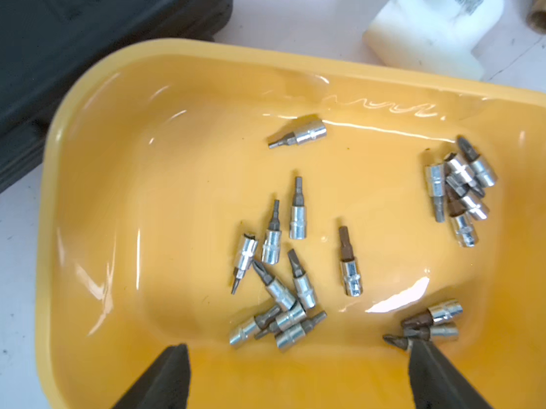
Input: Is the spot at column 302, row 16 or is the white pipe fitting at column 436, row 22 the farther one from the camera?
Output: the spot at column 302, row 16
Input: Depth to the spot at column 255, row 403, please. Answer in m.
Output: 0.178 meters
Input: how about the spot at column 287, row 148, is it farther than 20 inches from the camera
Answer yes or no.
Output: no
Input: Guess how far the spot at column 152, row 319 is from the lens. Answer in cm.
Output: 20.3 centimeters
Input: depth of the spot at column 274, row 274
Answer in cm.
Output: 20.3 centimeters
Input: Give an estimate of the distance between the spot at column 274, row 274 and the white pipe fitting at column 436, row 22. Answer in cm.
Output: 15.5 centimeters
